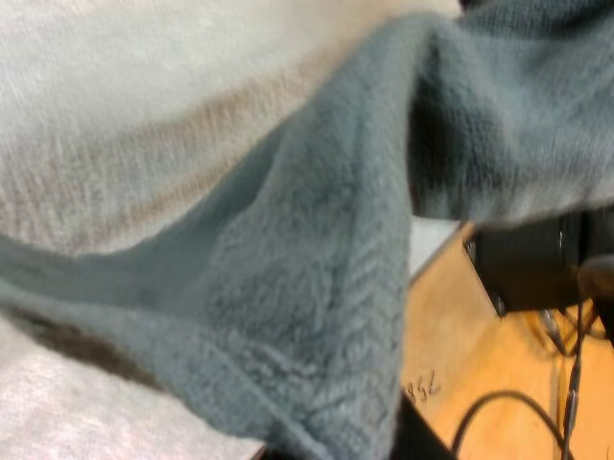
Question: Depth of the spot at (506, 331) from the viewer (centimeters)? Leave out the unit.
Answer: 55.5

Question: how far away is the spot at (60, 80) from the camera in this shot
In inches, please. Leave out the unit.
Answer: 12.4

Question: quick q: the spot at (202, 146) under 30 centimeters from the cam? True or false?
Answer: false

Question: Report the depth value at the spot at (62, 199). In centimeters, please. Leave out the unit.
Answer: 30.7

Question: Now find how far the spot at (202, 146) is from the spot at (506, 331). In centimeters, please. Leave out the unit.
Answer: 34.4

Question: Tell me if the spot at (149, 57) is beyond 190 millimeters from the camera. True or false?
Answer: true

